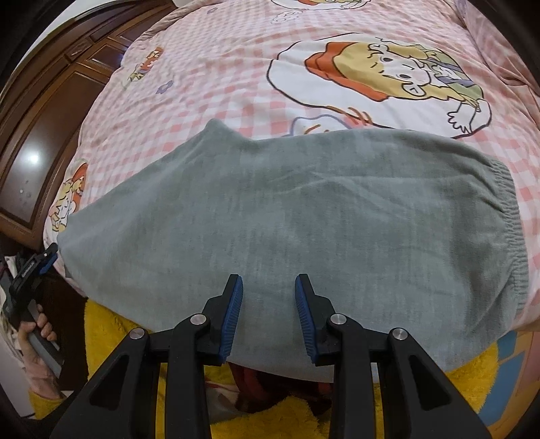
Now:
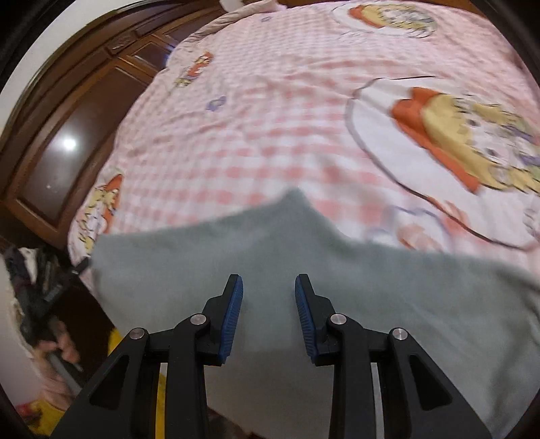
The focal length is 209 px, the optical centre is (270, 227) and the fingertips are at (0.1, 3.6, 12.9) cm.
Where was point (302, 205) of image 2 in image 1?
[221, 128]
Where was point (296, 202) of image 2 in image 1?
[216, 126]
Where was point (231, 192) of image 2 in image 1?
[172, 142]
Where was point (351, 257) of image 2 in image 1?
[258, 152]
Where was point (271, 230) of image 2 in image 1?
[198, 150]
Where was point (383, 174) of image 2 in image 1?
[291, 101]
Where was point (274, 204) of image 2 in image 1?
[201, 135]
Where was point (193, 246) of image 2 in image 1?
[142, 184]
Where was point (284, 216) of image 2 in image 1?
[206, 137]
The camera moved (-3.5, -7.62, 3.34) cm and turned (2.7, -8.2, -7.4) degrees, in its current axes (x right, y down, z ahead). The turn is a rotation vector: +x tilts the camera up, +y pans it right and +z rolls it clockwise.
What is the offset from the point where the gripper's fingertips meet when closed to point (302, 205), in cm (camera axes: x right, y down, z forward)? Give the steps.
In image 1: (221, 128)
Lens distortion: too large to triangulate
Estimated depth ≈ 17.0 cm
Right of the camera = (x - centre x) * depth / focal length = (302 - 270) * 17.0 / 209 = 2.6 cm
Down from the camera = (y - centre y) * depth / focal length = (205 - 227) * 17.0 / 209 = -1.8 cm
From the fingertips = (right, down, depth) - fingertips = (2.6, -1.8, 17.0) - (0.1, 3.6, 12.9) = (2.5, -5.4, 4.1) cm
If I closed now, would that point be between the fingertips? no
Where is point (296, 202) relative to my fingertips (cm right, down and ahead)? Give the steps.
In image 1: (216, 126)
Lens distortion: too large to triangulate
Estimated depth ≈ 17.3 cm
Right of the camera = (x - centre x) * depth / focal length = (296 - 270) * 17.3 / 209 = 2.2 cm
Down from the camera = (y - centre y) * depth / focal length = (202 - 227) * 17.3 / 209 = -2.1 cm
From the fingertips = (right, down, depth) - fingertips = (2.2, -2.1, 17.3) - (0.1, 3.6, 12.9) = (2.1, -5.7, 4.4) cm
If I closed now, would that point be between the fingertips? no
